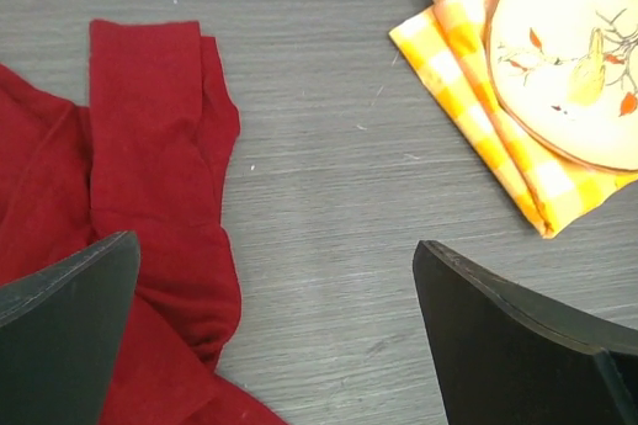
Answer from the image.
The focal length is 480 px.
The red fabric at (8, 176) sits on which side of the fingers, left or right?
Hmm, left.
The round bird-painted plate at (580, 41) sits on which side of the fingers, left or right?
Hmm, right.
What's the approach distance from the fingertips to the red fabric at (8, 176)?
0.126 metres from the fingertips.
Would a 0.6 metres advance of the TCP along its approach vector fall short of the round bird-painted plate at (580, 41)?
No.
